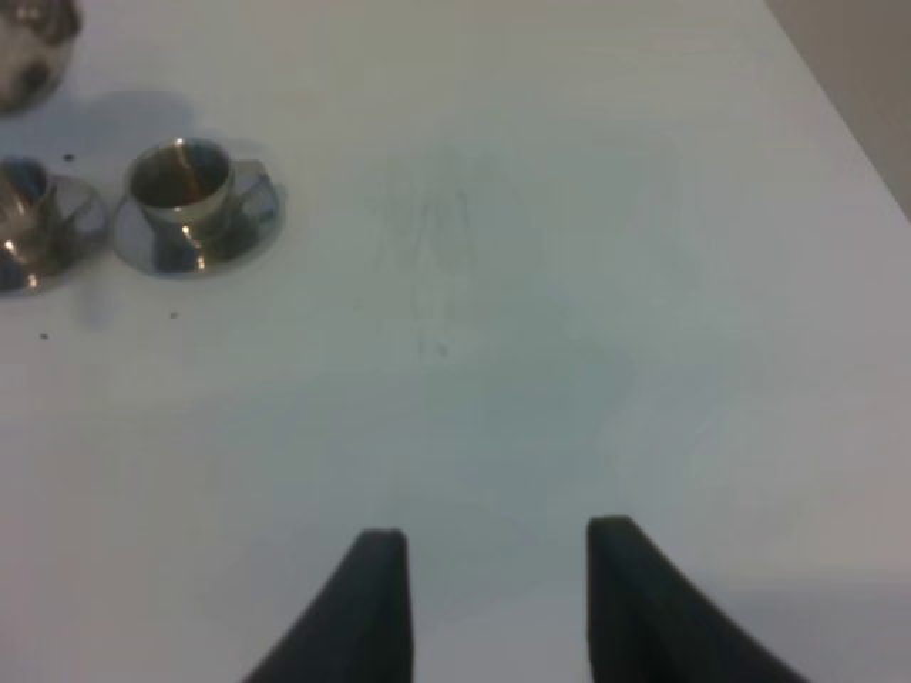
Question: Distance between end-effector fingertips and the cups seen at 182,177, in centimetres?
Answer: 42

